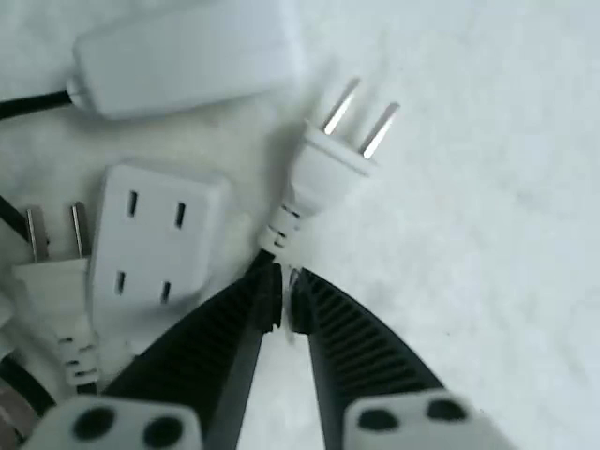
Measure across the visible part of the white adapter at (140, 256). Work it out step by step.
Real size ≈ 3.1 cm
Edges: (94, 249), (211, 268)
Size in the image = √((211 - 94)² + (268 - 249)²) = 119 px
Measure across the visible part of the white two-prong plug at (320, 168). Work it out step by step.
Real size ≈ 1.9 cm
Edges: (294, 158), (357, 183)
Size in the image = √((357 - 294)² + (183 - 158)²) = 68 px
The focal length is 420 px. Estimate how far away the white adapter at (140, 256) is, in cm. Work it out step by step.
Distance from the camera = focal length × real size / size in the image = 420 × 3.1 / 119 = 10.9 cm
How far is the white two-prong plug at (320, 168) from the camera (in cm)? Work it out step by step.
Distance from the camera = focal length × real size / size in the image = 420 × 1.9 / 68 = 11.7 cm
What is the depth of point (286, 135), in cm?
12.1
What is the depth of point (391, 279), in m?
0.130
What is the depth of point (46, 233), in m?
0.127
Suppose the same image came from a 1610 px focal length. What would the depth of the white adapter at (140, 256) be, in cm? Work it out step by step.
Distance from the camera = focal length × real size / size in the image = 1610 × 3.1 / 119 = 41.9 cm
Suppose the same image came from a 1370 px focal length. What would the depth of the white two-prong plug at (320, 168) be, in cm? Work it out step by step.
Distance from the camera = focal length × real size / size in the image = 1370 × 1.9 / 68 = 38.3 cm
